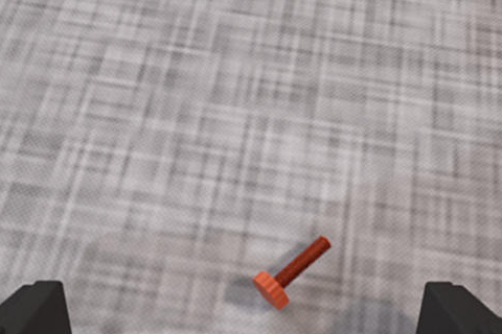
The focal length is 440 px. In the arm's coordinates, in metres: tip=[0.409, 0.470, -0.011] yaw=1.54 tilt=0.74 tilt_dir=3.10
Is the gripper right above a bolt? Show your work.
Bolt: pixel (290, 272)
Going straight down, the gripper lands at: (245, 314)
Error right in the image ≈ 0.013 m
Error up in the image ≈ 0.011 m
Image right, in the arm's axes = (cos(yaw), sin(yaw)) = (cos(1.54), sin(1.54)) = (0.031, 1.000)
Image up, in the arm's axes = (-sin(yaw), cos(yaw)) = (-1.000, 0.031)
Move = error right × image right + error up × image up = 0.013 × (0.031, 1.000) + 0.011 × (-1.000, 0.031) = (-0.011, 0.013) m
Goal = tip + move = (0.409, 0.470) + (-0.011, 0.013) = (0.398, 0.483) m
Distance to move = √((-0.011)² + 0.013²) = 0.017 m
Lined up (within 0.02 m)? 0.017 < 0.02, so yes
